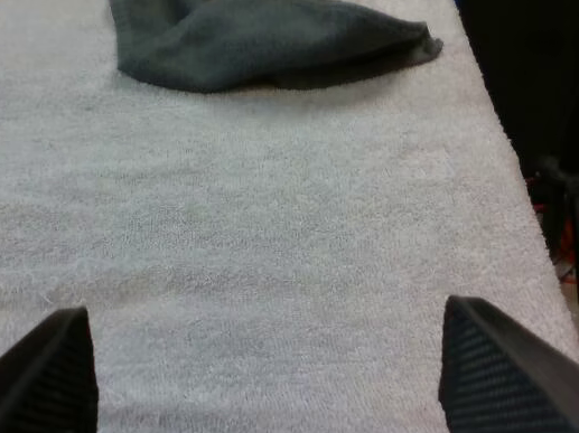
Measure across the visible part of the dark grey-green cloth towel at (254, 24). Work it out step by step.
Real size ≈ 26.9 cm
Opposite edges: (115, 24), (426, 24)
Size in the image = 426 - 115 = 311 px
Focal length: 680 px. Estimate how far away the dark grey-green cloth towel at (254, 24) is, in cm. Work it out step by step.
Depth = focal length × real size / size in the image = 680 × 26.9 / 311 = 58.8 cm
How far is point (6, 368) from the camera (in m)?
0.092
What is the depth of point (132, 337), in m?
0.386
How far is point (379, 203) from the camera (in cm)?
43.7
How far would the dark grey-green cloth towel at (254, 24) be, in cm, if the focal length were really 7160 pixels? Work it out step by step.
Depth = focal length × real size / size in the image = 7160 × 26.9 / 311 = 619.3 cm
